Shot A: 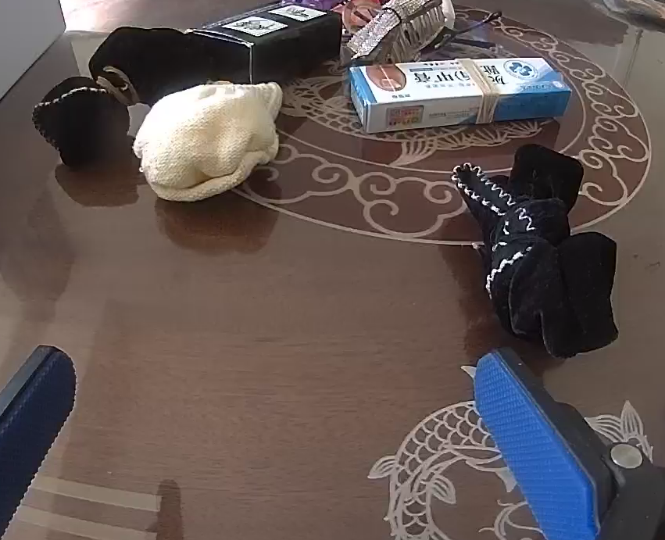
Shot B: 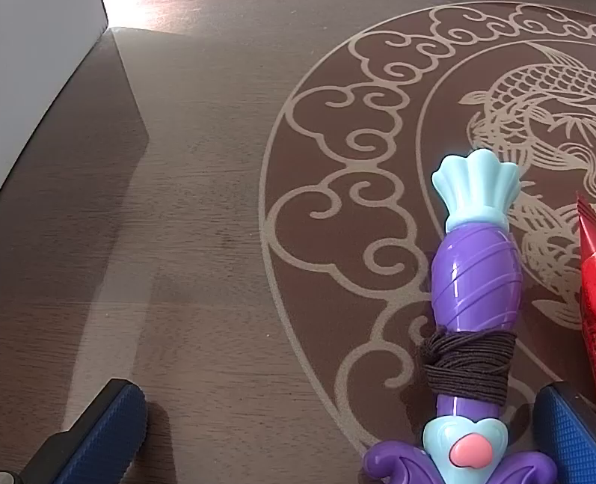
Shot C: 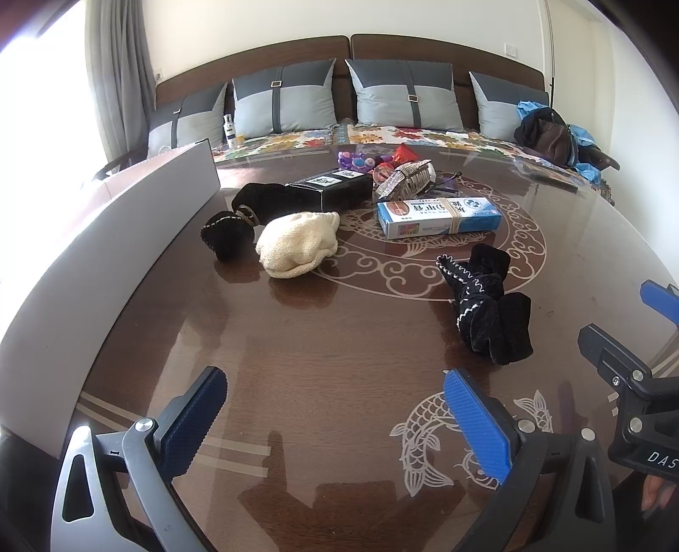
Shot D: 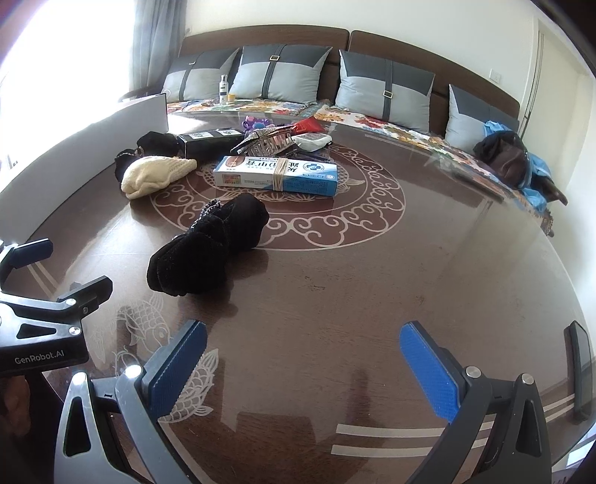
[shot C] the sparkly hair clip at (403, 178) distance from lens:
10.6in.
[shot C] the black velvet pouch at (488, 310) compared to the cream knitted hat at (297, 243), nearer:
The black velvet pouch.
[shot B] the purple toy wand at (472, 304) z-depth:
3.8in.
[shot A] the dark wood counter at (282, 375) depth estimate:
6.9in.
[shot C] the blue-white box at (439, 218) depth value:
9.6in.
